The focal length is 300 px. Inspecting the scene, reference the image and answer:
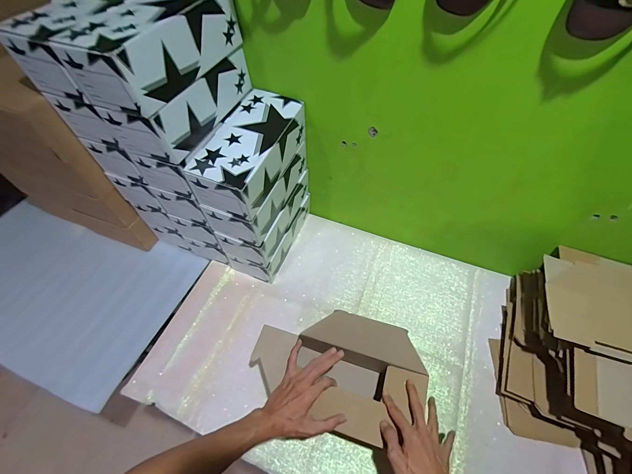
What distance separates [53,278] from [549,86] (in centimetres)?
123.3

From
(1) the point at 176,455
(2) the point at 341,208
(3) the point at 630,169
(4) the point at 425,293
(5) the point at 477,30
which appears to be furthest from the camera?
(2) the point at 341,208

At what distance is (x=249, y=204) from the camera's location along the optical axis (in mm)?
559

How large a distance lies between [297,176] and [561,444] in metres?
0.79

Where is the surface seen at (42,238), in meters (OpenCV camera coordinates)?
(-0.862, 0.004, 0.955)

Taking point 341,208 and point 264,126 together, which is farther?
point 341,208

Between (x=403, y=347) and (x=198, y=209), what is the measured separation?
0.51m

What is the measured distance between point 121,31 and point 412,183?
60.8 cm

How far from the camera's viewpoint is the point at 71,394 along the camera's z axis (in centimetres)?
67.8

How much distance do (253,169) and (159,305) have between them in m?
0.50

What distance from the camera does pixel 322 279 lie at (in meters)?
0.83

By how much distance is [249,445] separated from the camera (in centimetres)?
47.8

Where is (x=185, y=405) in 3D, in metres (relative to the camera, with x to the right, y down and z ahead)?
(-0.284, 0.368, 0.662)

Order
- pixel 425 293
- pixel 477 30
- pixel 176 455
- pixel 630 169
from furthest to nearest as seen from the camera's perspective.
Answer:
pixel 425 293, pixel 630 169, pixel 477 30, pixel 176 455

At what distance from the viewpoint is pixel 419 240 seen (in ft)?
2.78

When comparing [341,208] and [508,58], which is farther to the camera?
[341,208]

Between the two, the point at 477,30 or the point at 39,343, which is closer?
the point at 477,30

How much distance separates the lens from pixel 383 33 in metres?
0.49

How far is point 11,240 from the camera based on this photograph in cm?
95.3

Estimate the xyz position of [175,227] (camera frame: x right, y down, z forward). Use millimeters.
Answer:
(-362, -23, 782)

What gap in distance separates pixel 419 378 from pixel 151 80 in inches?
26.94

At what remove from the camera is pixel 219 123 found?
601mm

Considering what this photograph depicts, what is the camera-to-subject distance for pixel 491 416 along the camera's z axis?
0.63m
